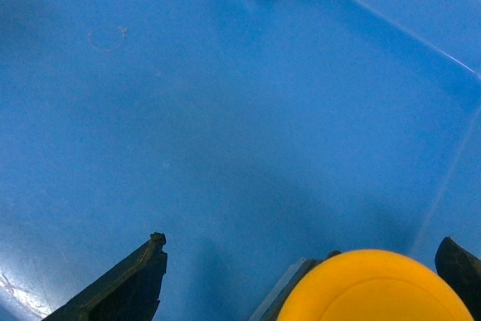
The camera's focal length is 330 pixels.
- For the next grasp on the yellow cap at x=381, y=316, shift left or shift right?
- Right
